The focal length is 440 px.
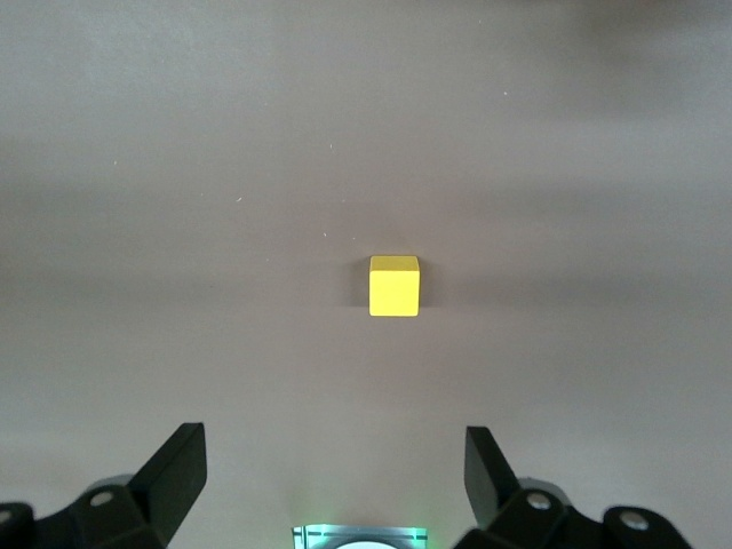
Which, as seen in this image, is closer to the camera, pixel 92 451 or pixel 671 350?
pixel 671 350

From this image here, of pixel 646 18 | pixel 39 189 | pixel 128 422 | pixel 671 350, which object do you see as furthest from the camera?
pixel 128 422

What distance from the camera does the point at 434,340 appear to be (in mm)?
514

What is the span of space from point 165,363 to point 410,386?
0.299 metres

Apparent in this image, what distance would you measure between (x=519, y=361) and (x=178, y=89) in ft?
1.535

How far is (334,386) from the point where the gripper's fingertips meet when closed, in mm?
386

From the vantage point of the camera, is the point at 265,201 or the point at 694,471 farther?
the point at 694,471

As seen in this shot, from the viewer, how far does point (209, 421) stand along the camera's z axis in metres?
0.566

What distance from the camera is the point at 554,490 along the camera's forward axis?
1.940ft

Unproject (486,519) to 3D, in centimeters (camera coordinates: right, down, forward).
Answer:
(3.3, 6.8, 12.2)

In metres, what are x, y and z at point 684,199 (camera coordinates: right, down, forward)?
(0.322, -0.078, 0.447)

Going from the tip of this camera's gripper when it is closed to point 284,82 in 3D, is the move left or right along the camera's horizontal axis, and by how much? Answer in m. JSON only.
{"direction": "left", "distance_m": 0.070}

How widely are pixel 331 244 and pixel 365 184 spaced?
7.3 centimetres

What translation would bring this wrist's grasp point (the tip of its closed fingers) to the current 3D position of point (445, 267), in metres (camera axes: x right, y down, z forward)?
(0.094, -0.070, 0.318)

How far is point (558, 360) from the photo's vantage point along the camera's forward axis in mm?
519

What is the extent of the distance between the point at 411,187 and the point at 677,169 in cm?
26.6

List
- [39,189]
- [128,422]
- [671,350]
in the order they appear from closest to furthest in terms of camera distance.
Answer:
[39,189]
[671,350]
[128,422]

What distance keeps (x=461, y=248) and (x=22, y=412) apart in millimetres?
593

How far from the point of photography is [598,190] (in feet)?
1.465

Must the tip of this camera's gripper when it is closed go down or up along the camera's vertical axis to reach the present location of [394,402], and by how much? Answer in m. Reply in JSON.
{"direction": "down", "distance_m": 0.096}

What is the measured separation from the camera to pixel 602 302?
49.0 centimetres

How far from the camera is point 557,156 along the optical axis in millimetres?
436

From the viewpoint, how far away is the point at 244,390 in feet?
1.796

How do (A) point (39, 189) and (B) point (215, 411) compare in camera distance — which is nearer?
(A) point (39, 189)

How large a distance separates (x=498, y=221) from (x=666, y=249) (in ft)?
0.603

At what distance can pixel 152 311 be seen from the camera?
1.677 feet

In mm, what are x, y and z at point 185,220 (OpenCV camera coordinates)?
(-195, -60, 471)
